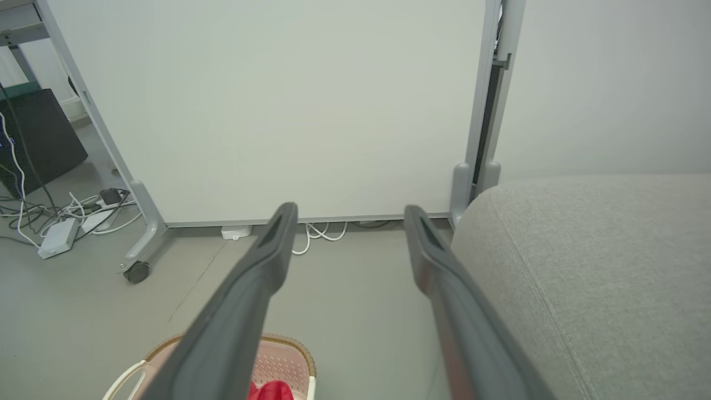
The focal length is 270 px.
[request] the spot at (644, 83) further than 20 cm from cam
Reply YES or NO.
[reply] YES
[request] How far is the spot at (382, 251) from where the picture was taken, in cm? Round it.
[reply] approximately 81 cm
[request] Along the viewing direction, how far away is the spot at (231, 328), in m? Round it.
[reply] approximately 0.06 m
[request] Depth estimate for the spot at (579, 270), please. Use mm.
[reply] approximately 267 mm
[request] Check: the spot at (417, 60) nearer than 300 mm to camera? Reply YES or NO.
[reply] NO
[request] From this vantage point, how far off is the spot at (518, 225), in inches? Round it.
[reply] approximately 14 in
